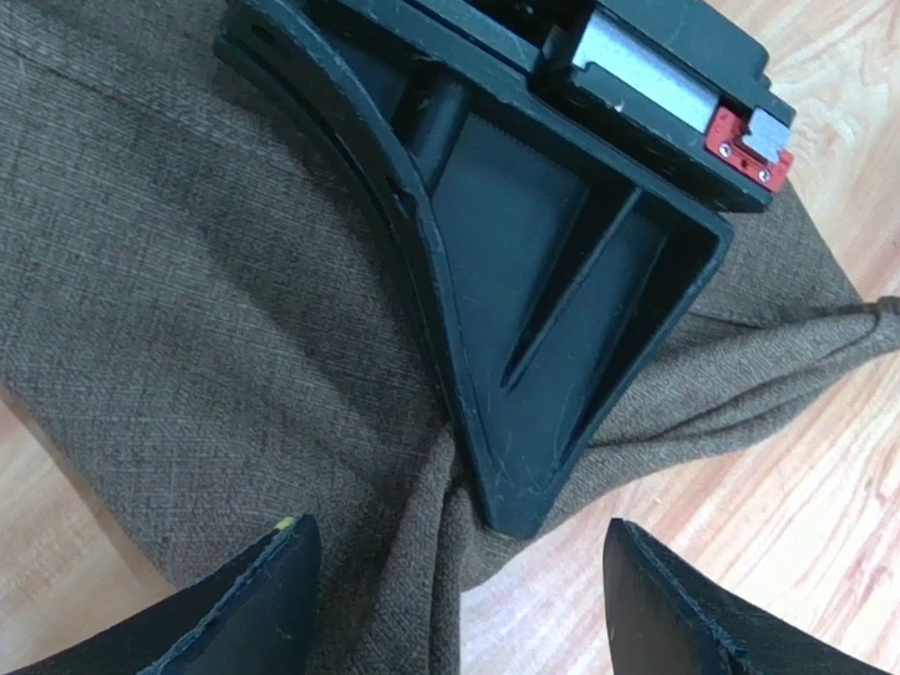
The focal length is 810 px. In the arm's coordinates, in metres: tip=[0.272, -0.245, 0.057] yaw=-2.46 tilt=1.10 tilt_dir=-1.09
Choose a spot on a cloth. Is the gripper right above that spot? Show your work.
Cloth: at (130, 224)
Where the gripper would land: (412, 552)
Offset right in the image ≈ -0.064 m
Offset up in the image ≈ 0.071 m
Image right, in the arm's axes = (cos(yaw), sin(yaw)) = (cos(-2.46), sin(-2.46)) = (-0.777, -0.630)
Image up, in the arm's axes = (-sin(yaw), cos(yaw)) = (0.630, -0.777)
Move = offset right × image right + offset up × image up = -0.064 × (-0.777, -0.630) + 0.071 × (0.630, -0.777) = (0.094, -0.015) m
Goal = tip + move = (0.272, -0.245) + (0.094, -0.015) = (0.366, -0.260) m
Distance to move = √(0.094² + (-0.015)²) = 0.095 m
Lined up (within 0.02 m)? 0.095 ≥ 0.02, so no
